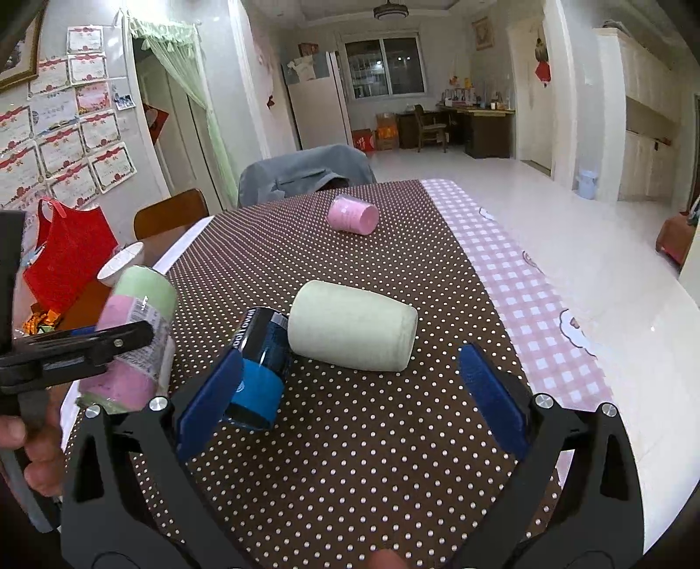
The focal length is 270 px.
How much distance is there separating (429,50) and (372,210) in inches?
197.20

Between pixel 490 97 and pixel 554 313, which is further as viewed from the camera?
pixel 490 97

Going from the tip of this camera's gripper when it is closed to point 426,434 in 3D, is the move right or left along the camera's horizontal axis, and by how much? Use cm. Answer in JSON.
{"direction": "right", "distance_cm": 6.0}

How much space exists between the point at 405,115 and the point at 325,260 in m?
4.422

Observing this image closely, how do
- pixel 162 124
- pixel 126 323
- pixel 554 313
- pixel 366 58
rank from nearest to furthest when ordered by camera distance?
pixel 126 323 < pixel 554 313 < pixel 162 124 < pixel 366 58

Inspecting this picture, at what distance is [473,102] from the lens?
3717 mm

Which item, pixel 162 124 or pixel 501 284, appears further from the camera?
pixel 162 124

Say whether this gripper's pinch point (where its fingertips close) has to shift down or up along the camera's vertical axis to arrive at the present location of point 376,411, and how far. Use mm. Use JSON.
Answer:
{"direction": "down", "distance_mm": 86}

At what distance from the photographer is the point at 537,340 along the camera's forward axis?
0.231m

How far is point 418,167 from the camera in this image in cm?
316.2

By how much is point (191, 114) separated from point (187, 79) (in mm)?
387

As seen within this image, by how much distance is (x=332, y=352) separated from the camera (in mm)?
229

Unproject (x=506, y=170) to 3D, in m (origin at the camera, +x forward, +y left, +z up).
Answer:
(2.753, -1.902, 1.225)

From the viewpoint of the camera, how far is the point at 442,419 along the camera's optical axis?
0.634ft

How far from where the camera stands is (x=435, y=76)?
3.740 metres

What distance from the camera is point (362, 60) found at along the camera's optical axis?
366.7 cm

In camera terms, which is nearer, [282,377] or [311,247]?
[282,377]

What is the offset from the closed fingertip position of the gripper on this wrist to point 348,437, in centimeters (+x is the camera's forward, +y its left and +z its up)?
(6.7, 0.4, -10.3)

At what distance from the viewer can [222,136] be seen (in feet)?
6.362

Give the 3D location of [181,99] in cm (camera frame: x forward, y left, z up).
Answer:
(161.1, 144.0, 145.7)

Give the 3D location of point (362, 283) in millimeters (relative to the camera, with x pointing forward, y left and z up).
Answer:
(361, -15, -16)

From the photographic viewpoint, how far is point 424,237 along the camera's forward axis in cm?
42.8

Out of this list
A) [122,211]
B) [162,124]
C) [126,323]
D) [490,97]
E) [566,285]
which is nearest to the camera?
[126,323]

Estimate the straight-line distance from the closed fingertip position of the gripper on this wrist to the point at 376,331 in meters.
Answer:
0.089

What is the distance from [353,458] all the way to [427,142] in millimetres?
4671

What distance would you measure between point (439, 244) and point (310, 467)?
1.137 feet

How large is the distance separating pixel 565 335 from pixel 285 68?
3.968 m
